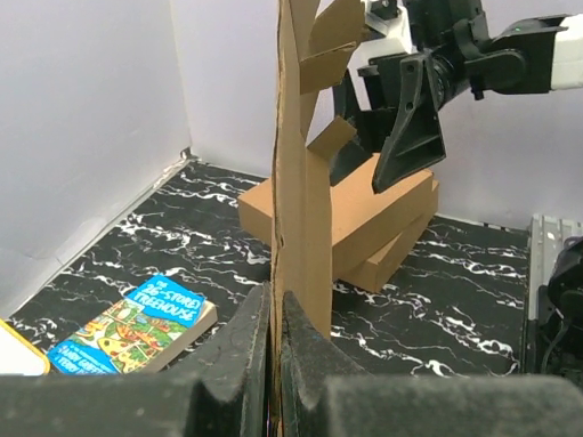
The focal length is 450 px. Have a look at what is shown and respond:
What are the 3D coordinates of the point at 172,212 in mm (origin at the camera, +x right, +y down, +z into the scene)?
(-230, -10, 862)

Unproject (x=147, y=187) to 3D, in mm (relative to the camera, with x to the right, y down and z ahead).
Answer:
(-300, -64, 931)

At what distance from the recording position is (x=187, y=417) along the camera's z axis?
0.03 metres

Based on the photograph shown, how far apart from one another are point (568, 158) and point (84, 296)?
81.7cm

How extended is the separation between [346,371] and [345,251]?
537 mm

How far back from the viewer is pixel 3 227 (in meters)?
0.66

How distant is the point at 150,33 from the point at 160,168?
270mm

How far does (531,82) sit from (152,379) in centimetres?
49.0

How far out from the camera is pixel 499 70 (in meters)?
0.44

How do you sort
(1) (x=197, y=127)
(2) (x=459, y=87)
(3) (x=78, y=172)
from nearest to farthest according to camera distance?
(2) (x=459, y=87)
(3) (x=78, y=172)
(1) (x=197, y=127)

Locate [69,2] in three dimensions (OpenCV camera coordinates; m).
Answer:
(-0.348, -0.337, 0.702)

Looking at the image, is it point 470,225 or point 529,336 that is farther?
point 470,225

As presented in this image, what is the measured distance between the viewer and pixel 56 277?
72.2cm

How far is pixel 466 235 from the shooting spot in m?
0.79

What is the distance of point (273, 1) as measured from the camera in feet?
2.66

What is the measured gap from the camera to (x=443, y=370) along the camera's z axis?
0.57 meters

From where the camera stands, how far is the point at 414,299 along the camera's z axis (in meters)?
0.67

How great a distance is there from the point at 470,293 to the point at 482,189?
244 millimetres

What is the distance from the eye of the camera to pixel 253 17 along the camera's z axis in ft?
2.76

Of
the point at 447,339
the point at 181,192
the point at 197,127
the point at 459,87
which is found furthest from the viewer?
the point at 197,127

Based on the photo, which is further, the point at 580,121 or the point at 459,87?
the point at 580,121

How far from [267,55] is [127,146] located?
0.33 metres

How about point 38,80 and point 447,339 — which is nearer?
point 447,339
